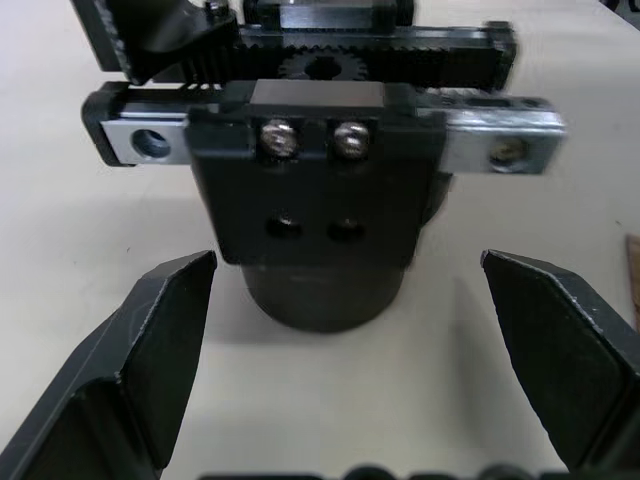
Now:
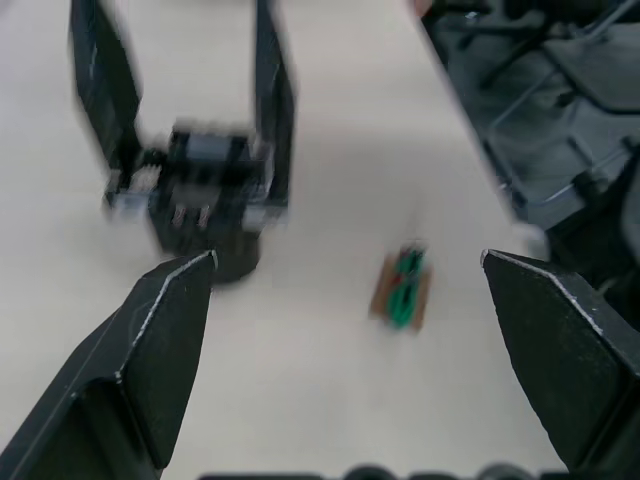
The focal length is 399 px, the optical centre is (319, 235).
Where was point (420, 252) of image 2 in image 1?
out of view
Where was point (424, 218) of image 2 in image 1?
out of view
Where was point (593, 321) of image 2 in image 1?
on the gripper
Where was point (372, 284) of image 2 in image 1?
[614, 288]
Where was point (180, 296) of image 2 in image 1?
on the gripper
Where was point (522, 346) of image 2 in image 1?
on the gripper
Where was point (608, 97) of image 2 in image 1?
out of view
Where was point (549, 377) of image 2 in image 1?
on the gripper
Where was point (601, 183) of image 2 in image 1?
out of view
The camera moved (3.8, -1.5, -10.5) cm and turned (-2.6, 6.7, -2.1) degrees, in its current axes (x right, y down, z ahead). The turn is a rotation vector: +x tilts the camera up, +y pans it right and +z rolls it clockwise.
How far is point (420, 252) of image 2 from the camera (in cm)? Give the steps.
Same point in image 1: out of view, so can't triangulate
Estimated depth: about 21.9 cm
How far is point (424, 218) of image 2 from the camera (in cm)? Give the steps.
Same point in image 1: out of view, so can't triangulate
Estimated depth: about 25.5 cm
